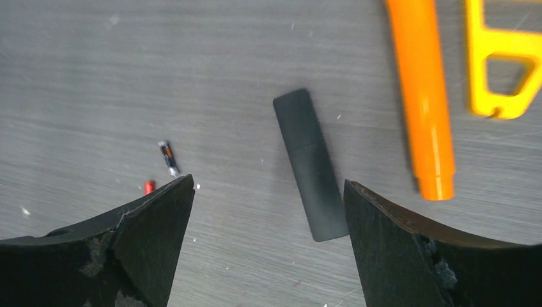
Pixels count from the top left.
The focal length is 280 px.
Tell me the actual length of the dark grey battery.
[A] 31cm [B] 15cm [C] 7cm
B
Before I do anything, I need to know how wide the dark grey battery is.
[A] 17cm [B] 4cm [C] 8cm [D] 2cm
B
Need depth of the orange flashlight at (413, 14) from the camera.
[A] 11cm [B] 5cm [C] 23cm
C
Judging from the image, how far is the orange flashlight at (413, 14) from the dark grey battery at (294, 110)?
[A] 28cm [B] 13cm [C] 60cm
B
